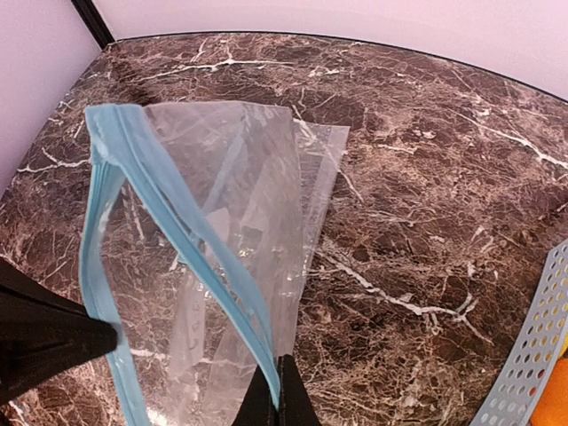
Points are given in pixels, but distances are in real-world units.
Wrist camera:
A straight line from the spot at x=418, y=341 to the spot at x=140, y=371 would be 26.7 centimetres long.
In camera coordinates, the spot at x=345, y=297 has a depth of 26.3 centimetres.
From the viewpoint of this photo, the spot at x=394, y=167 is 31.1 centimetres away.
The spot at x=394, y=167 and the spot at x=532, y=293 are 20.6 centimetres apart.
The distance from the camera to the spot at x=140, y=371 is 25.6 centimetres.
